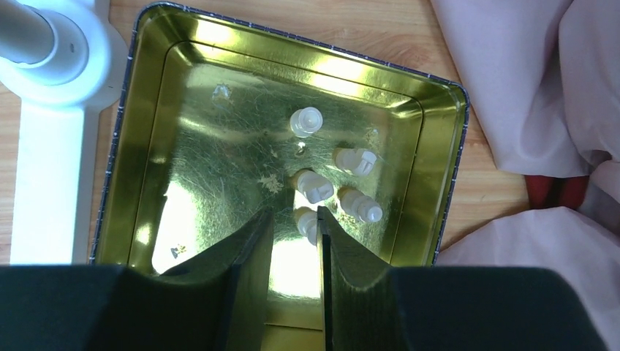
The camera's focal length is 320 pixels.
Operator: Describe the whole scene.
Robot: A shiny gold-coloured metal tin sits on a wooden surface with a few small whitish plastic-looking pieces inside. Dark gripper jaws reach in from the bottom of the view. A white stand-like object is on the left, and pinkish cloth lies on the right.
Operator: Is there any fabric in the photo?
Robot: Yes, there is.
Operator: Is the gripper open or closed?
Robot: The gripper's jaws look open, with a gap between them.
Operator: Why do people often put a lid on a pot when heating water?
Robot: A lid traps heat and steam, so the water boils sooner.
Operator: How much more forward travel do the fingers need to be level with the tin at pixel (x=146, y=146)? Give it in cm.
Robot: 5
